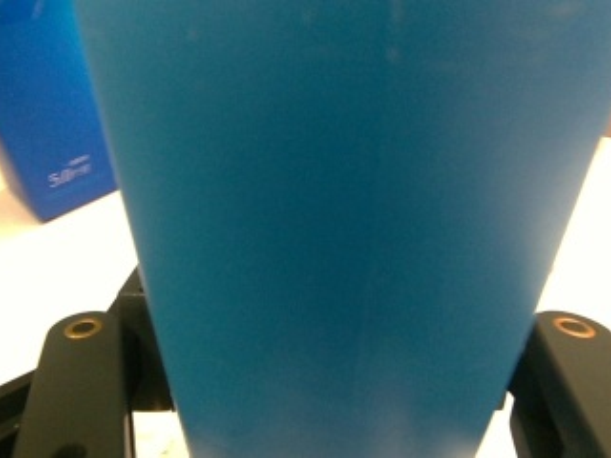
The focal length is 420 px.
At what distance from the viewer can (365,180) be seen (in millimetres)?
46

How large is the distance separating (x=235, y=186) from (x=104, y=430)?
38 mm

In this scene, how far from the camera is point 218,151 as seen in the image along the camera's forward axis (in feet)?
0.15

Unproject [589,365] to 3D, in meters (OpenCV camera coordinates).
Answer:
(0.045, 0.022, 0.071)

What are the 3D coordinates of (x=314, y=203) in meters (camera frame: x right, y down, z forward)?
(0.001, -0.003, 0.048)

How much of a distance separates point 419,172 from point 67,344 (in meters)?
0.06

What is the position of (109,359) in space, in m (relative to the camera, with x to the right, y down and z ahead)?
(-0.032, 0.021, 0.065)

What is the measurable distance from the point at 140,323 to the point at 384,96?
0.06 m

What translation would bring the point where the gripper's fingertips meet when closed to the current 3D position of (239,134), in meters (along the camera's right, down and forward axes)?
(-0.005, -0.017, -0.068)

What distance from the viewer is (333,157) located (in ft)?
0.15

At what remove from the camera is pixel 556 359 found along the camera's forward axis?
0.07 metres

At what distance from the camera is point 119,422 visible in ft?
0.18

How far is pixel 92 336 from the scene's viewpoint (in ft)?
0.23

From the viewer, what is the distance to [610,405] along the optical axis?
64 mm

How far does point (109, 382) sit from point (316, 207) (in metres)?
0.04

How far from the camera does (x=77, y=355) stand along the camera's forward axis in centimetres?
6.5

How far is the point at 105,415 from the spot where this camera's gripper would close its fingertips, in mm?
66

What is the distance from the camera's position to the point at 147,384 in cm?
7.6
